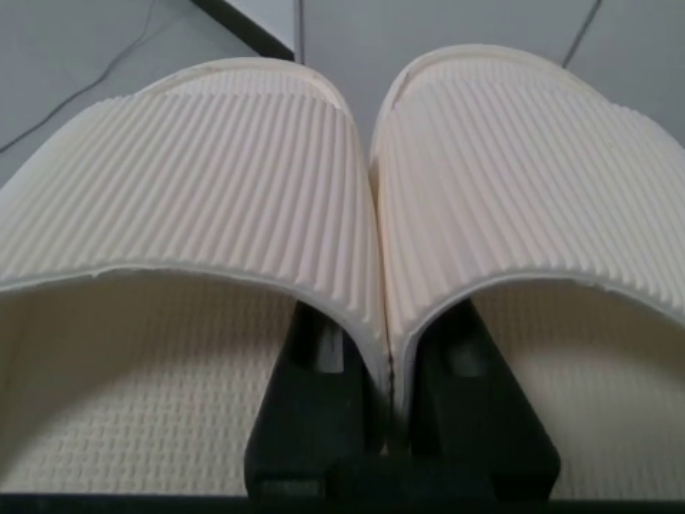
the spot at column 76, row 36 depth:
117 centimetres
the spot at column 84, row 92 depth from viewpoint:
107 centimetres
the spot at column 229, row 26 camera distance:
93 centimetres
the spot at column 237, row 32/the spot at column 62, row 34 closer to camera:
the spot at column 237, row 32
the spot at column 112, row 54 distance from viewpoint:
113 centimetres
